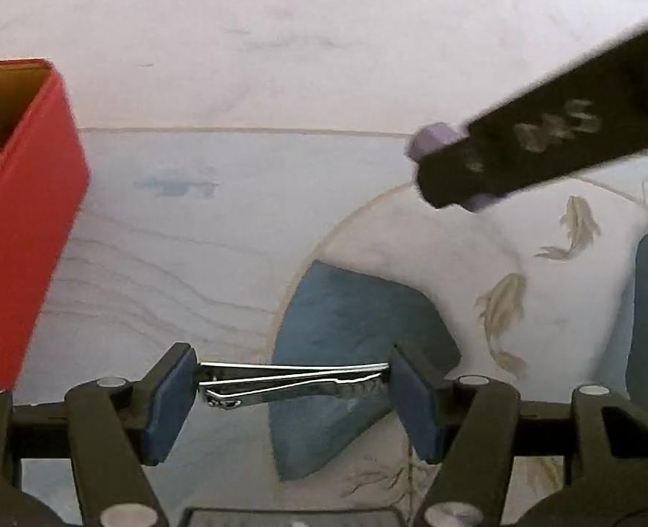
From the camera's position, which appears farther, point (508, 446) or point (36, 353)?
point (36, 353)

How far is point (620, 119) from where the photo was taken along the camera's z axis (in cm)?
7.8

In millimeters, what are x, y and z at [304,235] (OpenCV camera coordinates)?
(-8, -12, 238)

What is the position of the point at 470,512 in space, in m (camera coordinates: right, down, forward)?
(0.018, 0.031, 0.061)

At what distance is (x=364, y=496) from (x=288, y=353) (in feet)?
0.197

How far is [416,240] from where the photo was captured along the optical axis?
0.240 m

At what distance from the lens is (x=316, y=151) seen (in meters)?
0.271

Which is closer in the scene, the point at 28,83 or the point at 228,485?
the point at 228,485

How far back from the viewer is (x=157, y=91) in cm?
29.5

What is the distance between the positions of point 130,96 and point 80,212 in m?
0.091

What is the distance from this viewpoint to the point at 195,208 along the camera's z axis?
24.3 centimetres

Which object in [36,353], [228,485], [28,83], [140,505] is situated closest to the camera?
[140,505]

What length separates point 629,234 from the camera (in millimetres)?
251

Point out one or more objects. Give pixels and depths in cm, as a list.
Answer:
- metal nail clipper [291, 383]: 15.4 cm

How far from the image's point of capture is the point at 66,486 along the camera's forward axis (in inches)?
6.40

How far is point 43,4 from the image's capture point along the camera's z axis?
365 millimetres

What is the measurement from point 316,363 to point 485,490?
0.136 meters

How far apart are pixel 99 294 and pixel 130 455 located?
151 mm
